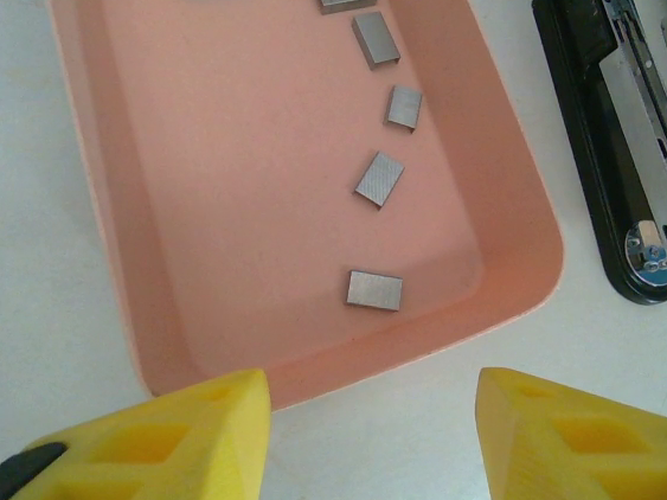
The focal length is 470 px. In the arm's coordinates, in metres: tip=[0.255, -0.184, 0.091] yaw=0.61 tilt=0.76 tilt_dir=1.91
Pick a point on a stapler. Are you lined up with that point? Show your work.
Stapler: at (645, 180)
Going straight down, the gripper lands at: (341, 382)
Gap right in the picture ≈ 0.127 m
Gap up in the picture ≈ 0.073 m
Picture right, in the arm's axes = (cos(yaw), sin(yaw)) = (cos(0.61), sin(0.61)) = (0.820, 0.573)
Picture up, in the arm's axes = (-sin(yaw), cos(yaw)) = (-0.573, 0.820)
Move = gap right × picture right + gap up × picture up = 0.127 × (0.820, 0.573) + 0.073 × (-0.573, 0.820) = (0.062, 0.133) m
Goal = tip + move = (0.255, -0.184) + (0.062, 0.133) = (0.317, -0.051) m
Length of the move = √(0.062² + 0.133²) = 0.147 m
Lined up (within 0.02 m)? 0.147 ≥ 0.02, so no
